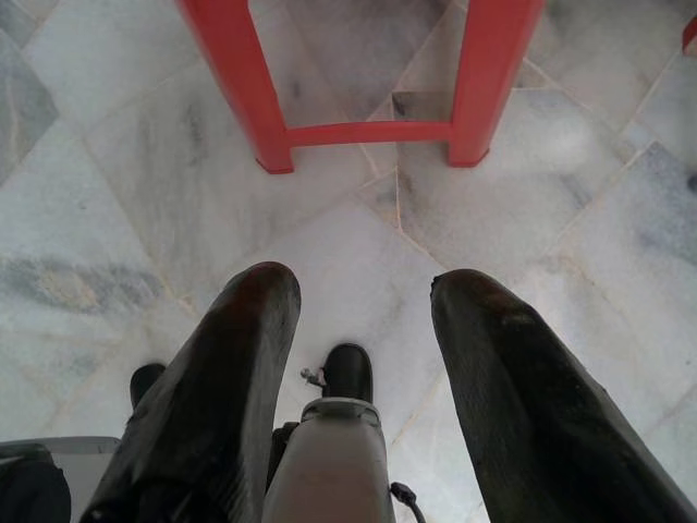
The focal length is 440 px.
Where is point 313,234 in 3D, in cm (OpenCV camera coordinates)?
(-5.0, -3.3, 65.0)

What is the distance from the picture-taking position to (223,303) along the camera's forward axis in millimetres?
80

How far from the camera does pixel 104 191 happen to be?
67.9 centimetres

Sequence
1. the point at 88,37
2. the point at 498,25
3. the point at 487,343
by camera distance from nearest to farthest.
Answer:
the point at 487,343
the point at 498,25
the point at 88,37

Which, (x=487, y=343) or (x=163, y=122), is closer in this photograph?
(x=487, y=343)

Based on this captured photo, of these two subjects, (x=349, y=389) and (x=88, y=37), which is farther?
(x=88, y=37)

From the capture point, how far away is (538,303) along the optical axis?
629 mm

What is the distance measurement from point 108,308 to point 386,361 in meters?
0.425

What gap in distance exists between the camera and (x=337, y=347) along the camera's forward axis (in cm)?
63.8

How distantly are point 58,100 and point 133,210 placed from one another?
220 millimetres

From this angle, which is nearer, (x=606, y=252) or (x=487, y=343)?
(x=487, y=343)

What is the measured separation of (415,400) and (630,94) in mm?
537

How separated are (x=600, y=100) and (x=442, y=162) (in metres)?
0.244

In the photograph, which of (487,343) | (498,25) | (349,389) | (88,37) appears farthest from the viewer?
(88,37)

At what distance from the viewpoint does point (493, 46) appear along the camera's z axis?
355 millimetres

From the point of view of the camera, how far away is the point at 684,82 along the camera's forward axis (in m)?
0.624

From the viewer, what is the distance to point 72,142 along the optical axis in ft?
2.258

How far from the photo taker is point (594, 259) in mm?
626

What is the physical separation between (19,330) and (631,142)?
0.956 m

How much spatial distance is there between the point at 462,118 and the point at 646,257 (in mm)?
360

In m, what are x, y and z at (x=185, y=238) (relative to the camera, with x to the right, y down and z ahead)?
(-0.244, -0.029, 0.664)

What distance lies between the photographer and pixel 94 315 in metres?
0.668

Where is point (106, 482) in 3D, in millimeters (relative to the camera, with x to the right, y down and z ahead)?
(-33, 31, 61)
